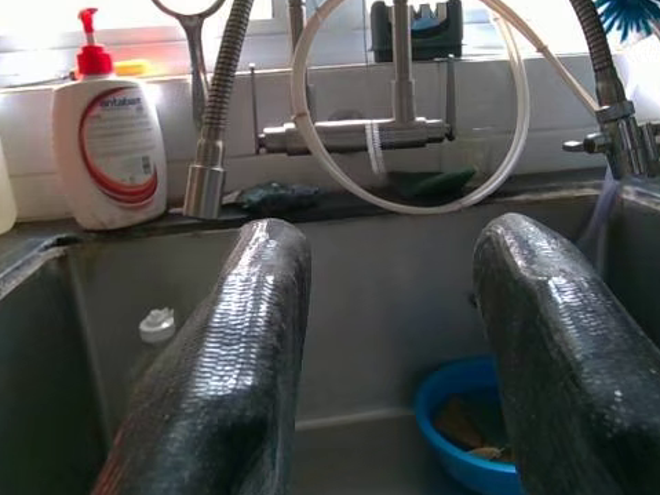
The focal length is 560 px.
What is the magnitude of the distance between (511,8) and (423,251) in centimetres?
23.3

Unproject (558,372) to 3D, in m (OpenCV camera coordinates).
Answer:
(0.027, 0.015, 0.063)

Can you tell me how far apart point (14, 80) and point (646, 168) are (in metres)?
0.60

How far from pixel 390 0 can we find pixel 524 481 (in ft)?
1.63

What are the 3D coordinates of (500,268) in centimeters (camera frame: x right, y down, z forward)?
(2.8, 0.3, 8.8)

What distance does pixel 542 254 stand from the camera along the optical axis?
8.1 cm

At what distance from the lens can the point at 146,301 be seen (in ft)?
1.67

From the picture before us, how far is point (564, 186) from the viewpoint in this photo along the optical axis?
536 millimetres

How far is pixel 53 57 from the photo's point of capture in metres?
0.57

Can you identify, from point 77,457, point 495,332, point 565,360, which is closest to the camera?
point 565,360

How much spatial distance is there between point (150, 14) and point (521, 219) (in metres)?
0.55

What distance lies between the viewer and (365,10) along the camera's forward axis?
516 mm

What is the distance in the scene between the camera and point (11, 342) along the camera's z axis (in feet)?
1.27

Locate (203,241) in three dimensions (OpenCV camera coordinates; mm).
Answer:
(-114, -6, 500)

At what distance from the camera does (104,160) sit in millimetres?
478

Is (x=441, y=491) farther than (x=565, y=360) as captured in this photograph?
Yes

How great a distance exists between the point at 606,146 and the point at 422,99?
19.6cm

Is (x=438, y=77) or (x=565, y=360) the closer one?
(x=565, y=360)

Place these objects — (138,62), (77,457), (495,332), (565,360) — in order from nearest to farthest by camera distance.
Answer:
(565,360), (495,332), (77,457), (138,62)

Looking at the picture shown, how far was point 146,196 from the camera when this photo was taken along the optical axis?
502 mm

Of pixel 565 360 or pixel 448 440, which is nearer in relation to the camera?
pixel 565 360

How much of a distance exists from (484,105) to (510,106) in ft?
0.10

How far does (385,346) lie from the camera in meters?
0.55
